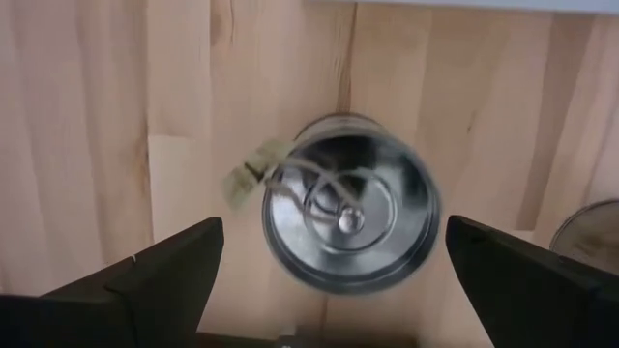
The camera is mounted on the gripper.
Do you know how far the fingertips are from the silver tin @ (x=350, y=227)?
2.3 centimeters
